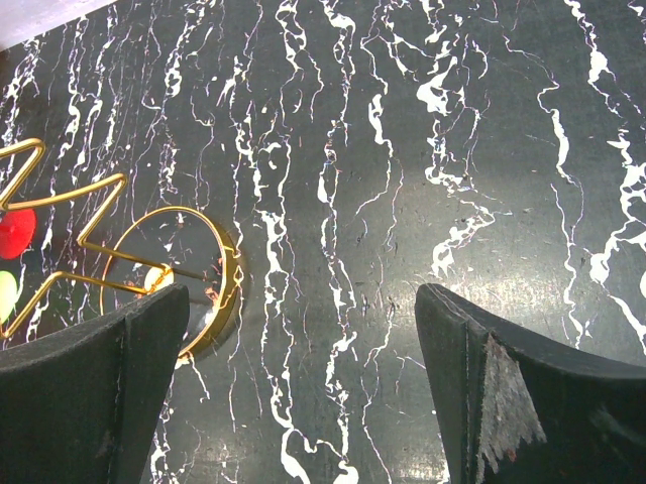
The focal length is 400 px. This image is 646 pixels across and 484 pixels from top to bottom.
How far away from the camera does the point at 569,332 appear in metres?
0.27

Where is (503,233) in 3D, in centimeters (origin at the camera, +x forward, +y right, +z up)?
(30.3, 13.7, 0.9)

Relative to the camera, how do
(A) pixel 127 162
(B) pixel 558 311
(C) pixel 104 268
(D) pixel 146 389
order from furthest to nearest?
(A) pixel 127 162 → (C) pixel 104 268 → (B) pixel 558 311 → (D) pixel 146 389

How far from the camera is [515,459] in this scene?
3.08 inches

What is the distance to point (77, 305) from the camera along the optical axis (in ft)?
1.46

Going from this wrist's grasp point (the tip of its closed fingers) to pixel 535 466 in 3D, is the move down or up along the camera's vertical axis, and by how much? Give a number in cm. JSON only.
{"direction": "down", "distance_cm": 2.5}

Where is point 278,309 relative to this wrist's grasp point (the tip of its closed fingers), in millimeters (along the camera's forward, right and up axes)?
(206, -33, -40)

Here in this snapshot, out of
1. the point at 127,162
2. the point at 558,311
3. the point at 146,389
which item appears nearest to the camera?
the point at 146,389

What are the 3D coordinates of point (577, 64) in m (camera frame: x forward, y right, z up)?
(0.314, 0.203, 0.146)

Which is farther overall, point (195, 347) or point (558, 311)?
point (195, 347)

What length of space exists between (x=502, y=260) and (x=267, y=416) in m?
0.23

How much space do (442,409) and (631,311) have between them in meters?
0.22

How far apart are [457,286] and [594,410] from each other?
0.848 feet

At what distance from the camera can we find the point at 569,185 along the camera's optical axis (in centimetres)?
29.4

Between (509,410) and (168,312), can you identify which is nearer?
(509,410)

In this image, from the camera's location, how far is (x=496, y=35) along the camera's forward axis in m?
0.35

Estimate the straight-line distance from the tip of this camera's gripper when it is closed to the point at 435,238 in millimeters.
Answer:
199

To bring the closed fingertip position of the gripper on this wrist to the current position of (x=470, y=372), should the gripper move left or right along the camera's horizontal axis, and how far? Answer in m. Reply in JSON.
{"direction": "right", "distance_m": 0.045}

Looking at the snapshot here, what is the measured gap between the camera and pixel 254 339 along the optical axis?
1.165 feet

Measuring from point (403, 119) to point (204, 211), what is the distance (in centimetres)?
21.8

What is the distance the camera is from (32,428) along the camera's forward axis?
0.07 metres

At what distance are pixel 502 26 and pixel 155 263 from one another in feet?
1.26

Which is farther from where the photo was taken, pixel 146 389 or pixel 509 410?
pixel 146 389

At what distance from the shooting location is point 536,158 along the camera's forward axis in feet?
1.01

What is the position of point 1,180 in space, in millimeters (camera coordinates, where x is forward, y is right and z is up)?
(560, -460, 93)

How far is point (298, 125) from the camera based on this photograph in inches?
15.66
